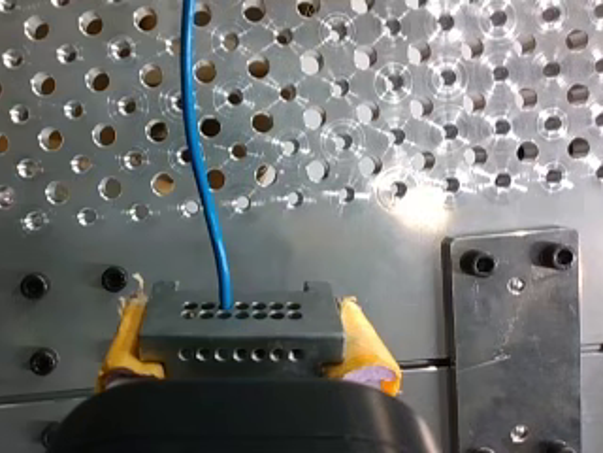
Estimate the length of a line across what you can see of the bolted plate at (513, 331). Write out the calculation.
True span ≈ 5.1 cm
Edge pixels: (446, 341), (579, 339)
Span in the image = √((579 − 446)² + (341 − 339)²) = 133 px
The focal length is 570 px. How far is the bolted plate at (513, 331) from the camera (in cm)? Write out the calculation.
Distance = focal length × true span ÷ span in the image = 570 × 5.1 ÷ 133 = 21.9 cm
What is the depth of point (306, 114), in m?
0.21
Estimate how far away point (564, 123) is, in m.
0.22
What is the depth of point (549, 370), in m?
0.22
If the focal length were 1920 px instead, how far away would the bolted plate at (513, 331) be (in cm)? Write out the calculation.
Distance = focal length × true span ÷ span in the image = 1920 × 5.1 ÷ 133 = 73.6 cm
